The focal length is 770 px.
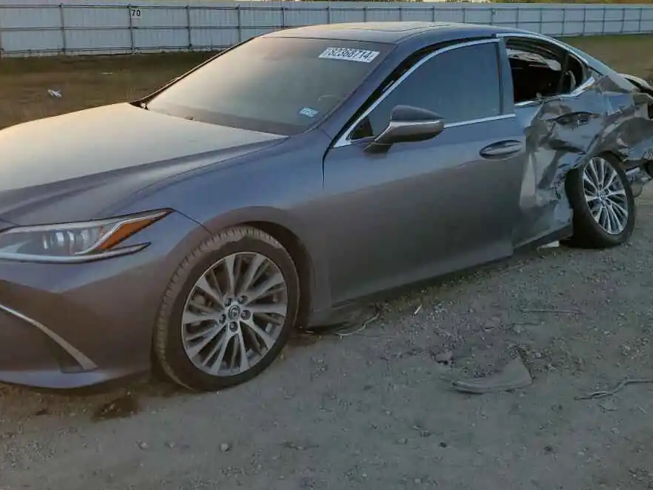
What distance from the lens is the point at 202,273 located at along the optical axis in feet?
10.9

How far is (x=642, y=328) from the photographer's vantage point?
14.4ft

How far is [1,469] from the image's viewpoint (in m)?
2.93

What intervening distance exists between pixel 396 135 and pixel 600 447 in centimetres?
168

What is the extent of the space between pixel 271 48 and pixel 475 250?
177 cm

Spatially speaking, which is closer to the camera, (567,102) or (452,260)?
(452,260)

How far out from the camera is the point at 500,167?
15.0 ft

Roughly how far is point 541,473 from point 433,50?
94.8 inches

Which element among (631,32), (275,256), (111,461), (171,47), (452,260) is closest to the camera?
(111,461)

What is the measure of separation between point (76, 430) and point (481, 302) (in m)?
2.50

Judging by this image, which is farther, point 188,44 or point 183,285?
point 188,44

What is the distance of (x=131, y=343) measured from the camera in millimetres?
3141

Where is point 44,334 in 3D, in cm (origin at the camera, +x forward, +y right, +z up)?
(297, -111, -35)

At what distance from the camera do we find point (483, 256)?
4594 mm

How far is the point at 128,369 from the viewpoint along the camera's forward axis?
125 inches

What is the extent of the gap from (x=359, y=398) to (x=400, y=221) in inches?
38.7

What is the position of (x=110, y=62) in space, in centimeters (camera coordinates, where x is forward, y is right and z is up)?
(2847, -820, 690)

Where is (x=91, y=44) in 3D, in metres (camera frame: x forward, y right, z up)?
(30.84, -9.67, 8.26)

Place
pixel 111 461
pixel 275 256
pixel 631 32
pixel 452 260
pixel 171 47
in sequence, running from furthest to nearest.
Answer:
pixel 631 32, pixel 171 47, pixel 452 260, pixel 275 256, pixel 111 461

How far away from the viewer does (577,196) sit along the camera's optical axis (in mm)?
5330

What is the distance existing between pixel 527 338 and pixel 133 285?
87.4 inches

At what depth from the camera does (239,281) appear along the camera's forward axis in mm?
3485
